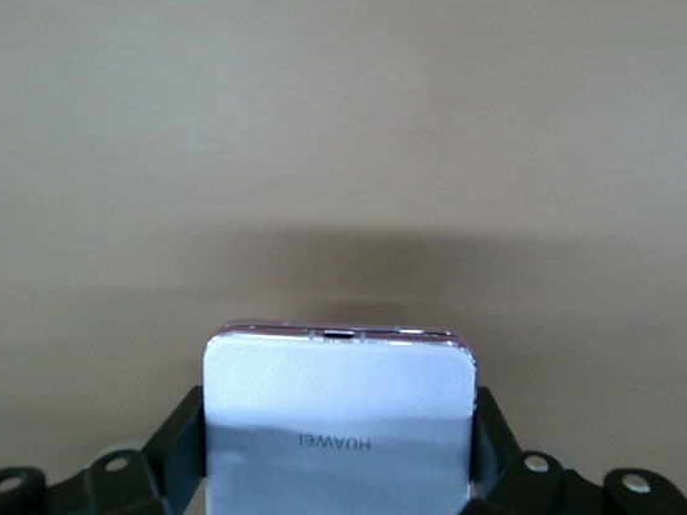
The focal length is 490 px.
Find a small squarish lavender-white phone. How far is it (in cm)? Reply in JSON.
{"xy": [332, 420], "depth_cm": 13.1}
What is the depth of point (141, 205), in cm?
21.0
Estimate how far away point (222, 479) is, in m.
0.135
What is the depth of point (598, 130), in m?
0.223
